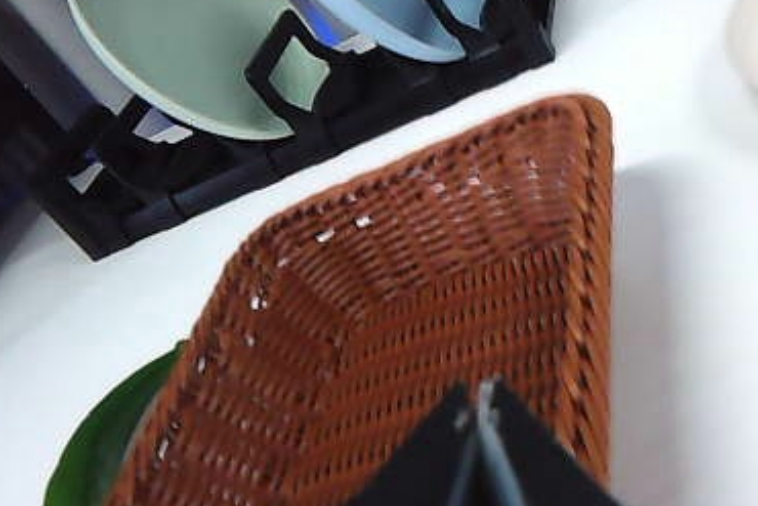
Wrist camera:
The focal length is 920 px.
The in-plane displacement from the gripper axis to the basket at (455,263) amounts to 1.1 cm left and 10.1 cm down.
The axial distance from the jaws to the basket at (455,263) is 29.5 cm.
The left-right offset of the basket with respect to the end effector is 1.1 cm left.
